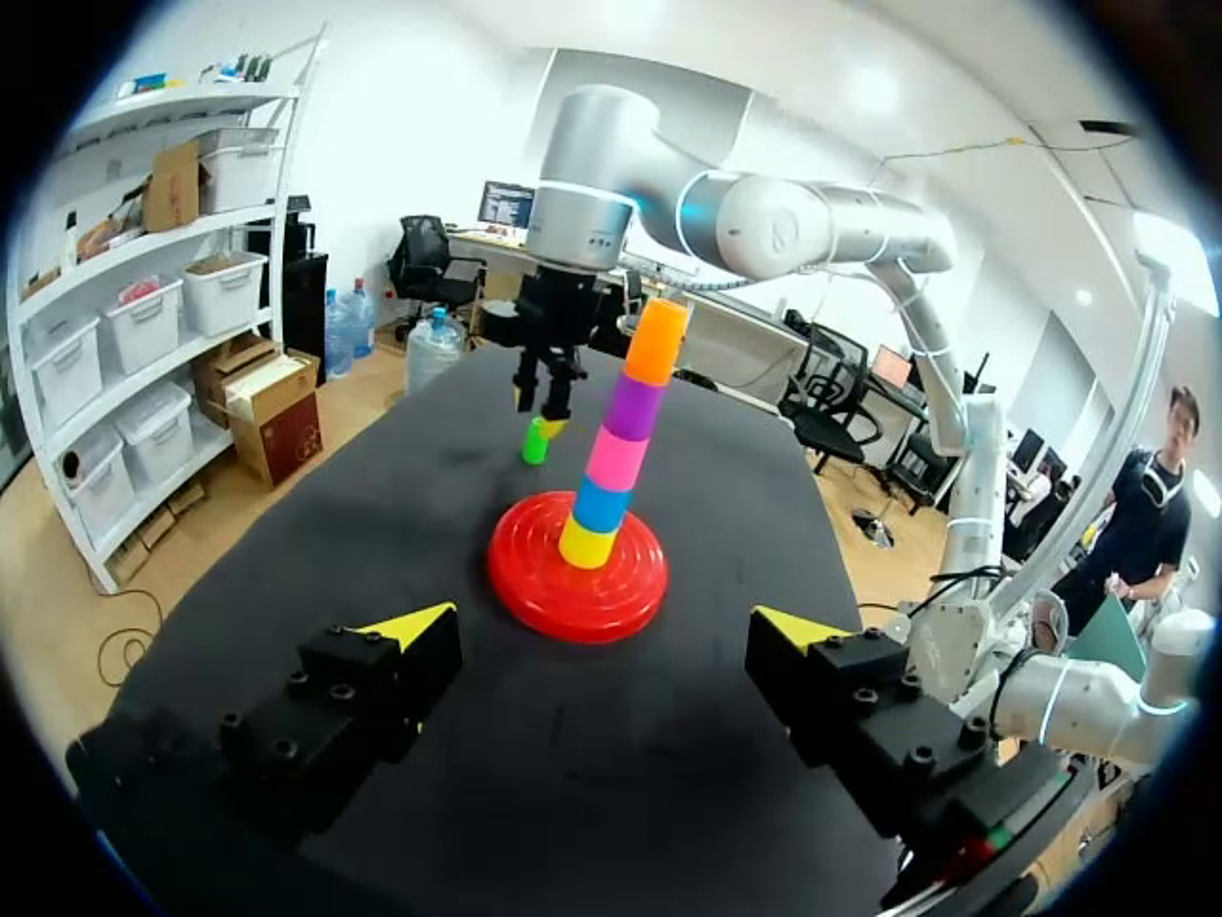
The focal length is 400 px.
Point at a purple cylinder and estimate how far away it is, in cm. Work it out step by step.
Position in the image: (634, 405)
Endpoints: (623, 437), (641, 383)
Apparent span = sqrt((641 - 623)**2 + (437 - 383)**2) = 57 px
Actual span ~ 4.0 cm
Distance from the camera = focal length * actual span / apparent span = 400 * 4.0 / 57 = 28.1 cm
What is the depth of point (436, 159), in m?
2.302
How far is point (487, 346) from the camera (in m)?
0.768
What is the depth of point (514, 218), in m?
3.035
